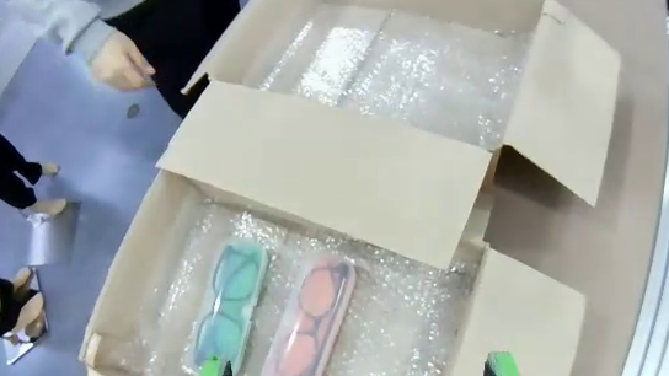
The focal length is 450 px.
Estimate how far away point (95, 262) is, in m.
1.68
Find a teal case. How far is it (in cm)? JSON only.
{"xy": [240, 267], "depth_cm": 52.2}
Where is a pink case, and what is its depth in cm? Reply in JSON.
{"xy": [306, 334], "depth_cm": 48.7}
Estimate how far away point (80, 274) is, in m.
1.68
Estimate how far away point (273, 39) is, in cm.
59.4
